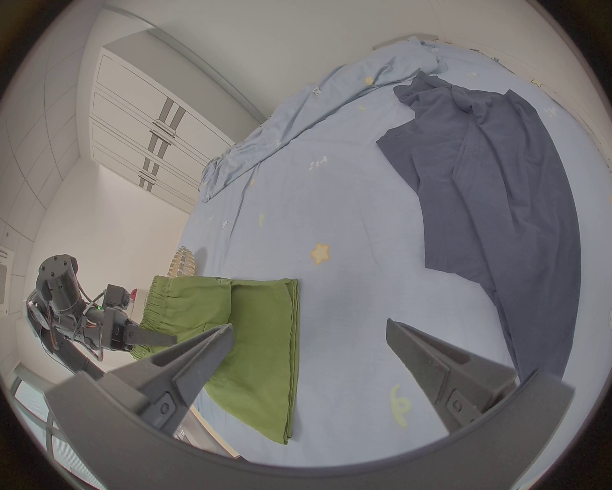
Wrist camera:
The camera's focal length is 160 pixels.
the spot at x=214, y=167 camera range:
39.0 inches
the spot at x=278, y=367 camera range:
8.5 inches
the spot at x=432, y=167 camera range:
7.4 inches
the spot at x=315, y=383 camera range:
7.2 inches
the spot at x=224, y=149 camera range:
46.0 inches
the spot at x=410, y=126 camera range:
9.5 inches
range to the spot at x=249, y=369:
9.0 inches
